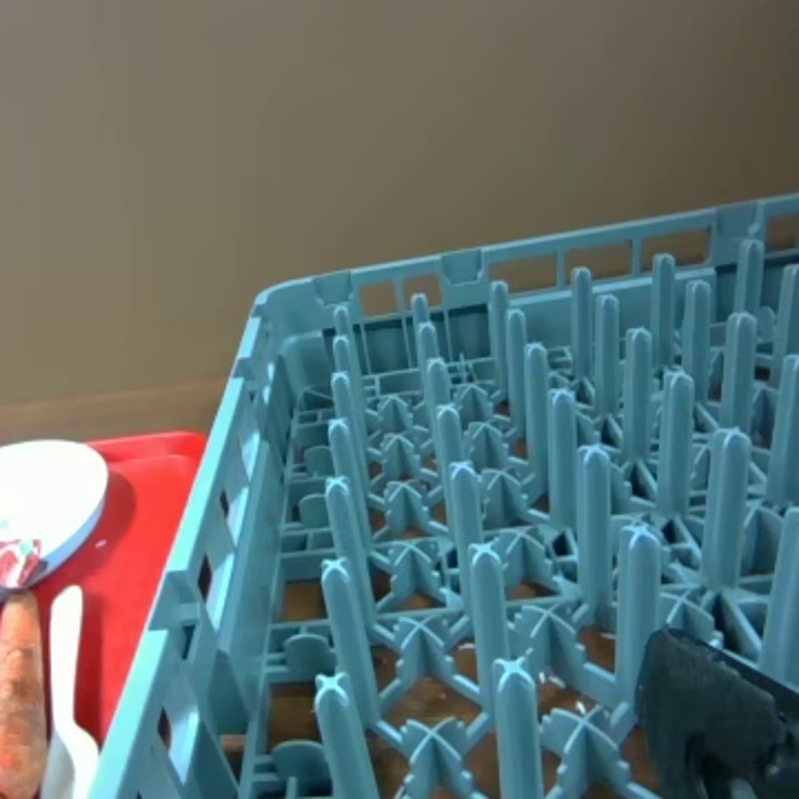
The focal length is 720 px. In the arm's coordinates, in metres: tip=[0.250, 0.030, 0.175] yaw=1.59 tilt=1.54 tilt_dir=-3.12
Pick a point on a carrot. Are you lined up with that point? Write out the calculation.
Carrot: at (5, 689)
Where the gripper would land if lowered vertically: below the image
Gap right in the image ≈ -0.164 m
Gap up in the image ≈ 0.156 m
Image right, in the arm's axes = (cos(yaw), sin(yaw)) = (cos(1.59), sin(1.59)) = (-0.019, 1.000)
Image up, in the arm's axes = (-sin(yaw), cos(yaw)) = (-1.000, -0.019)
Move = gap right * image right + gap up * image up = -0.164 * (-0.019, 1.000) + 0.156 * (-1.000, -0.019) = (-0.153, -0.167) m
New position = tip + move = (0.250, 0.030) + (-0.153, -0.167) = (0.097, -0.137) m
Length of the move = sqrt((-0.153)^2 + (-0.167)^2) = 0.226 m
Lined up (within 0.02 m)? 0.226 >= 0.02, so no
